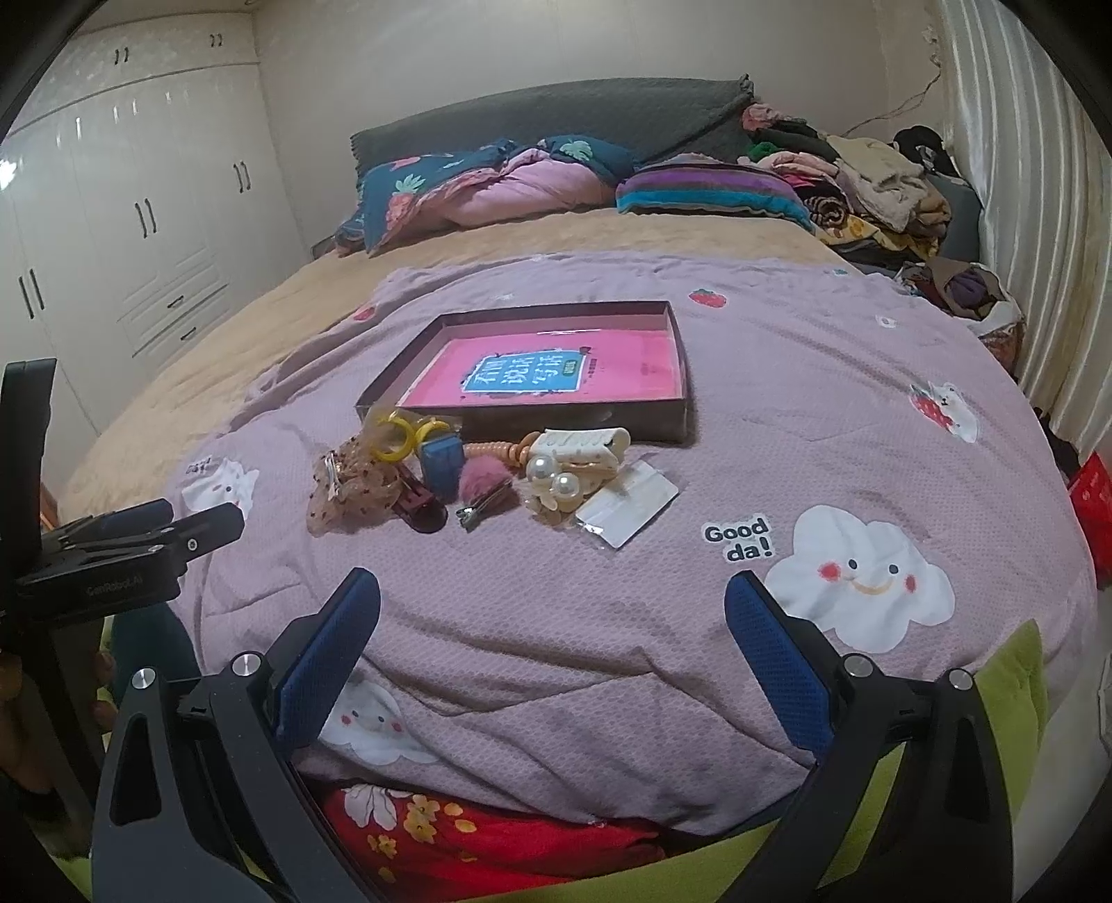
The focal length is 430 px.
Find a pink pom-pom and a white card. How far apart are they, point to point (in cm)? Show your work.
Pink pom-pom: pixel (484, 471), depth ≈ 30.6 cm
White card: pixel (631, 499), depth ≈ 29.4 cm
Offset in the image plane ≈ 10.6 cm
Depth offset = 30.6 - 29.4 = 1.2 cm
Straight-line distance = √(offset in the image plane² + depth offset²) = √(10.6² + 1.2²) = 10.7 cm
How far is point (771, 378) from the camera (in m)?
0.39
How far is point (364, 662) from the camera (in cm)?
24.1
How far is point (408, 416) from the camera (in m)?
0.37
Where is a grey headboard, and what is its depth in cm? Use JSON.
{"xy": [658, 117], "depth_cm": 153.9}
